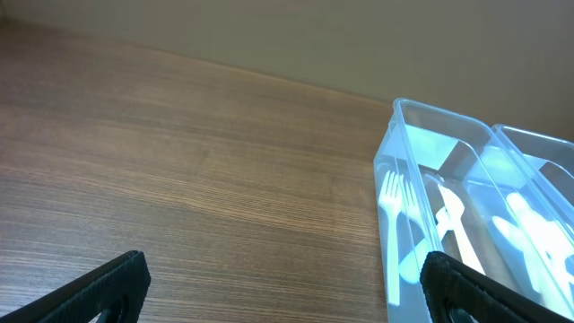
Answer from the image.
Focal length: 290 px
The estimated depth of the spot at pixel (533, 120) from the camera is 643 mm.
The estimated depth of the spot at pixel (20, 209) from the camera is 258 mm.
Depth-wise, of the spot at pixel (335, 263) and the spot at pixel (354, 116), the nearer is the spot at pixel (335, 263).
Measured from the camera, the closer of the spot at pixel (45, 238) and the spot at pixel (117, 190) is the spot at pixel (45, 238).
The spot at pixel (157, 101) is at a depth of 438 mm.
